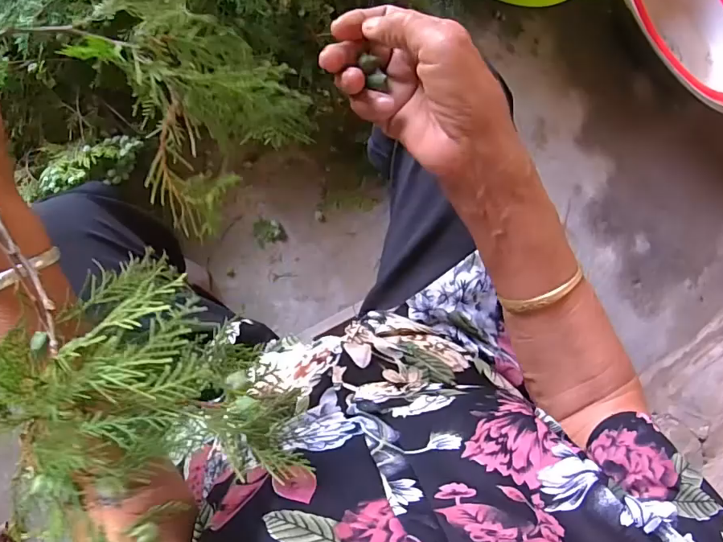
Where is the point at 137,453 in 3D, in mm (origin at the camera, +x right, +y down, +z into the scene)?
(-89, 74, 175)

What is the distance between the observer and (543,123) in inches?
35.01

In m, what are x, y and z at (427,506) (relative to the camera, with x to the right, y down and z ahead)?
(0.035, 0.108, 0.213)

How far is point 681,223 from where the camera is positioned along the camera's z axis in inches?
34.99

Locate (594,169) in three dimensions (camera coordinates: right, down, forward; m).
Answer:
(0.471, -0.208, 0.897)

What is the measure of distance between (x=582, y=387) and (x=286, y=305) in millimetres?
619

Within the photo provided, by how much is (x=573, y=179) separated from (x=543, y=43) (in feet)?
0.903

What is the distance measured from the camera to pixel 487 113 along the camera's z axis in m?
0.243

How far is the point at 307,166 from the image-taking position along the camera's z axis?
2.835ft

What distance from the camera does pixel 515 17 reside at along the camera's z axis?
2.867ft

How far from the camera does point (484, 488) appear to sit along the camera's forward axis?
0.220 metres

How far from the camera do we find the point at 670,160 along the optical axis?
0.889 m

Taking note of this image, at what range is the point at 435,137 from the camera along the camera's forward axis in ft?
0.877

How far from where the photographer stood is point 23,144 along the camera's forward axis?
2.335 ft
